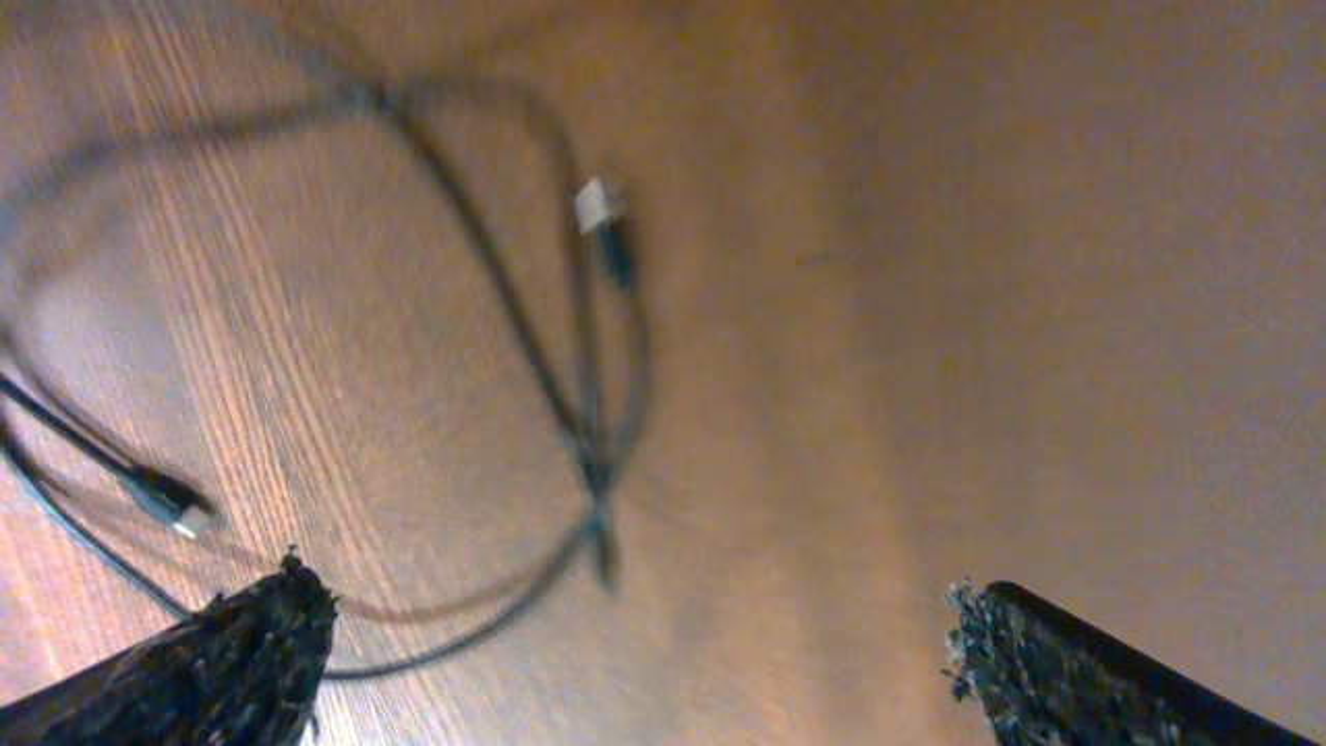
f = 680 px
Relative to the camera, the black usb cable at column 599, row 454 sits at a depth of 22 cm.
